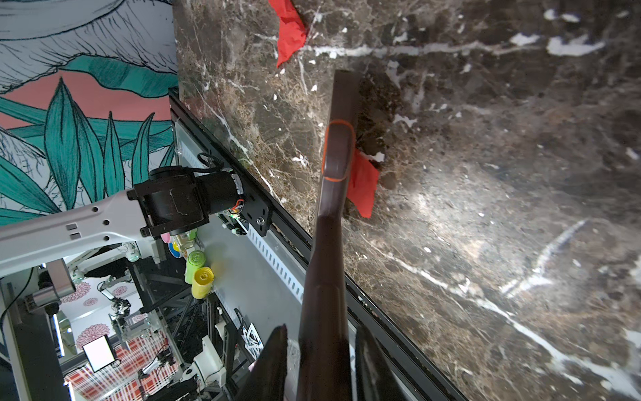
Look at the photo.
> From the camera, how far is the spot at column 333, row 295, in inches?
3.8 inches
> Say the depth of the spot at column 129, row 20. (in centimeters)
43.9 centimeters
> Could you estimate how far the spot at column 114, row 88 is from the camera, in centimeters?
47.5 centimeters
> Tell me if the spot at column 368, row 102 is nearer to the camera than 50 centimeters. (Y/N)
Y
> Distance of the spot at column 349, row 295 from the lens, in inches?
11.5 inches
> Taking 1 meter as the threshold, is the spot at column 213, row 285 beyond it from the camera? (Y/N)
N
